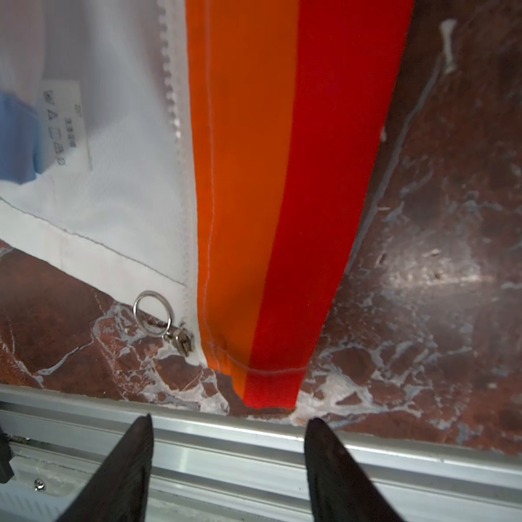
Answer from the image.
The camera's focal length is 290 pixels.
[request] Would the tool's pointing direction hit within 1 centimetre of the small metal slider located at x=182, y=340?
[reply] no
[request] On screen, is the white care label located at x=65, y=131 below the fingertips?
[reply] No.
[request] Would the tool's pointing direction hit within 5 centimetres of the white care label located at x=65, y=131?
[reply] no
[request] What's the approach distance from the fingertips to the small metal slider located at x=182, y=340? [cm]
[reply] Something like 4.9 centimetres.
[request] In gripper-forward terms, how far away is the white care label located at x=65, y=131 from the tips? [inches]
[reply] 2.7 inches or so.
